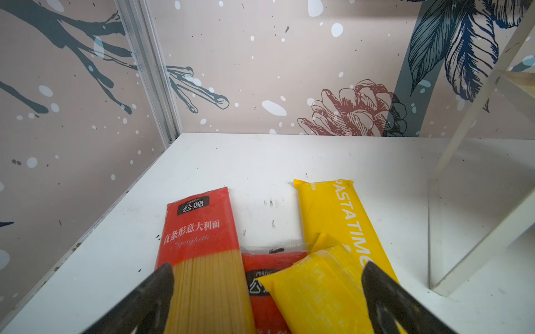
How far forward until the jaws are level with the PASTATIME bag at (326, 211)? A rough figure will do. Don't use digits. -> thirteen centimetres
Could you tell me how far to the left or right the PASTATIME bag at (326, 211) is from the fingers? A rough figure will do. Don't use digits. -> right eight centimetres
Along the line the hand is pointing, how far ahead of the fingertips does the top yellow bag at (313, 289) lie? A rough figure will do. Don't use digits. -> two centimetres
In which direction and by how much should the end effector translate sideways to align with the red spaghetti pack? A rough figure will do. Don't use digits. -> left seven centimetres
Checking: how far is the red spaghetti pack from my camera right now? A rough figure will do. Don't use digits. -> twenty-one centimetres
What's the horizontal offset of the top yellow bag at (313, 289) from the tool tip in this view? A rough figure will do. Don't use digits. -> right four centimetres
